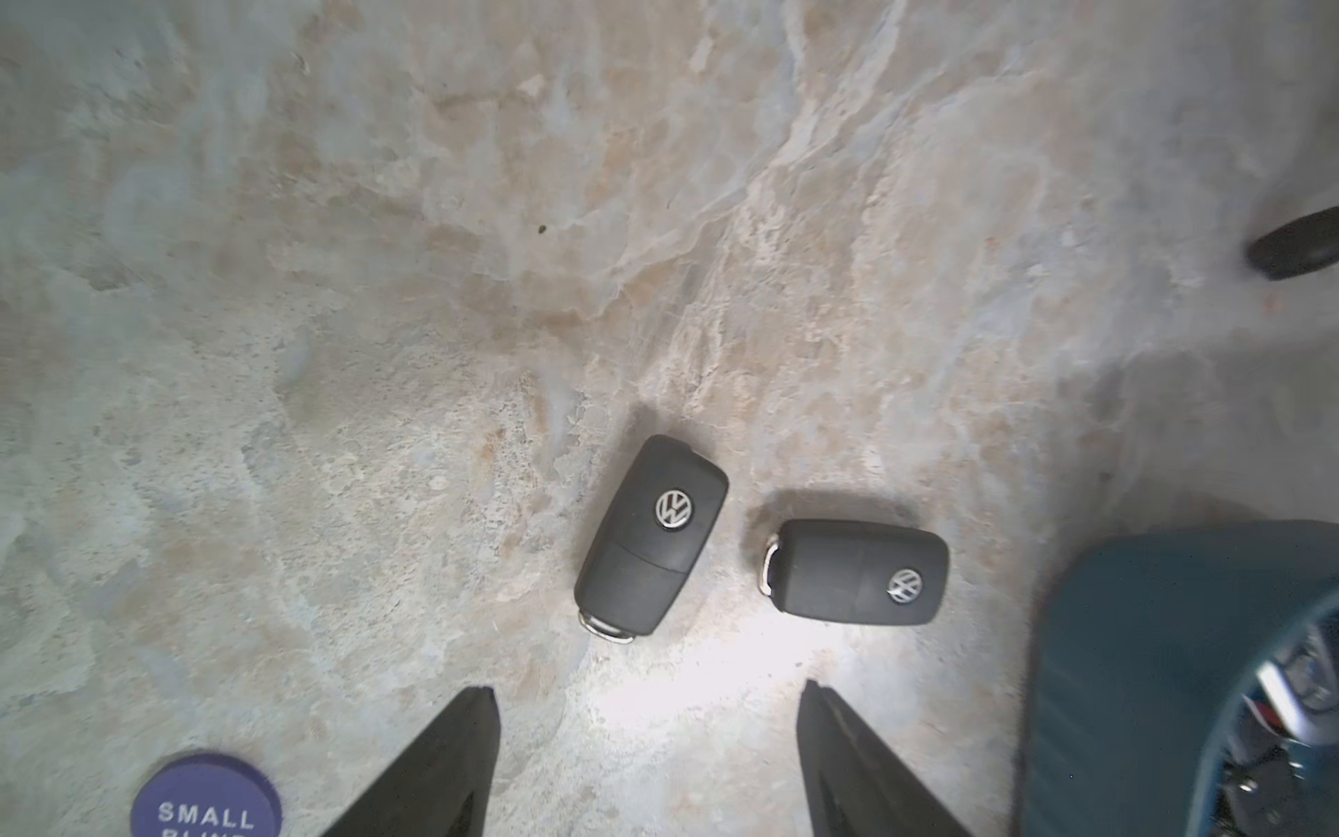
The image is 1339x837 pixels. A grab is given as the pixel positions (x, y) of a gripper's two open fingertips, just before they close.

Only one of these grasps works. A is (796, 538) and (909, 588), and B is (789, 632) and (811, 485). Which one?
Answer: B

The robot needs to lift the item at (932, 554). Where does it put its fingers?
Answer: [[833, 637], [856, 485]]

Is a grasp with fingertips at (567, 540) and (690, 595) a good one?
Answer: Yes

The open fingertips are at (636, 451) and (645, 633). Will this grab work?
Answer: No

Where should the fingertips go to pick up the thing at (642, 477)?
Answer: [[572, 504], [712, 573]]

